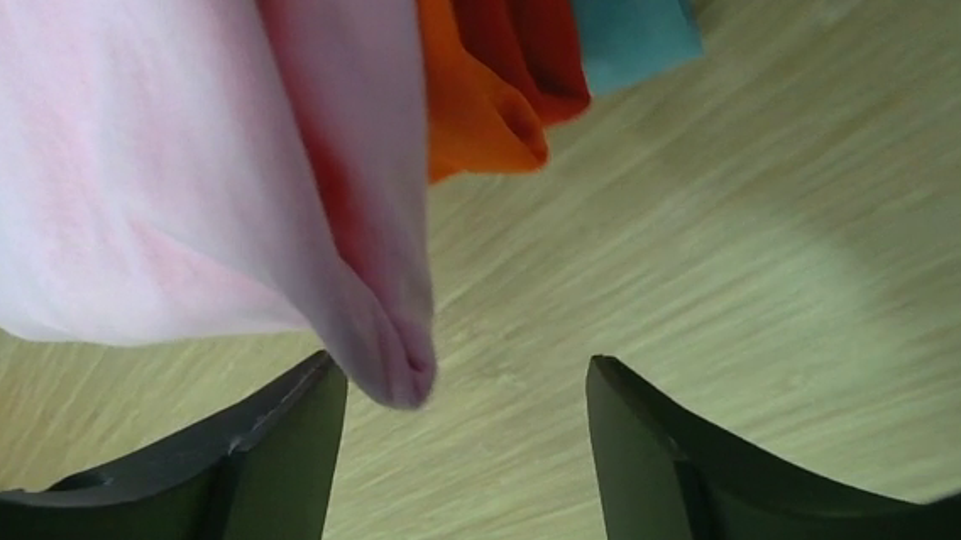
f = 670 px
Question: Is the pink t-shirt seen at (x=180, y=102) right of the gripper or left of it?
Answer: left

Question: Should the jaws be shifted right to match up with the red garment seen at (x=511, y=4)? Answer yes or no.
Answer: yes

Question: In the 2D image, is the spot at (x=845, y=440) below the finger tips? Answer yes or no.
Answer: yes

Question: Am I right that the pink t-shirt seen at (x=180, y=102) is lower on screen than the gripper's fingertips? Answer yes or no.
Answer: no

